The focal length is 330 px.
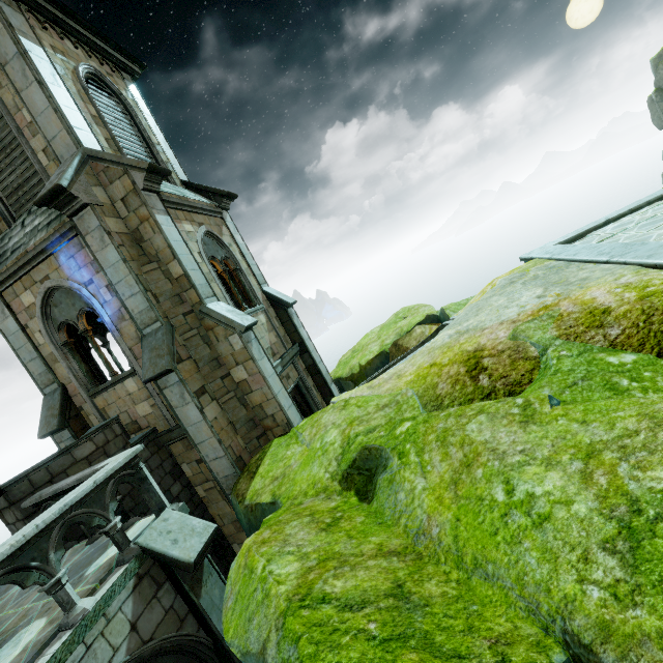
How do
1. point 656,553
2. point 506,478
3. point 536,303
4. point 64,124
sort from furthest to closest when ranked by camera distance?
point 64,124 > point 536,303 > point 506,478 > point 656,553

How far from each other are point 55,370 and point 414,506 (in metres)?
10.8

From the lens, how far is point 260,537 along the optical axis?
179 inches

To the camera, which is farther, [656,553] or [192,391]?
[192,391]

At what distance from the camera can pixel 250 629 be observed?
3486mm

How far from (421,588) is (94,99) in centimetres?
1406

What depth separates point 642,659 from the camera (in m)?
1.90

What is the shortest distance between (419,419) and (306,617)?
8.85 feet

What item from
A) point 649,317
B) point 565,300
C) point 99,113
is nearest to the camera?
point 649,317

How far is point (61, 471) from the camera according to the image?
702 centimetres

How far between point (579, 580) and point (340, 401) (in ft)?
17.9

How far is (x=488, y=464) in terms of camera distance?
342 cm

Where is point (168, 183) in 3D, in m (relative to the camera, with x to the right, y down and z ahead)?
(-5.72, -5.18, 11.62)

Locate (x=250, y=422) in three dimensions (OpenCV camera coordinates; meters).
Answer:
(-2.35, 2.62, 9.59)

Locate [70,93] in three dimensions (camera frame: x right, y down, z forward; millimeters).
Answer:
(-7245, -6612, 9219)

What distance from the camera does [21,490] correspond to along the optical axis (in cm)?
631

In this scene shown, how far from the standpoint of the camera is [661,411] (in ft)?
9.25

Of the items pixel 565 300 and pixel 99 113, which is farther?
pixel 99 113

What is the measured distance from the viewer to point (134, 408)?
9.51 meters

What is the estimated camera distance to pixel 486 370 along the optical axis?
5.15 metres

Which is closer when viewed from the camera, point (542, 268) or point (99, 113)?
point (542, 268)

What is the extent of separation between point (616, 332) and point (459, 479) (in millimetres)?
2987

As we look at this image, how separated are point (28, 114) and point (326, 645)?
515 inches
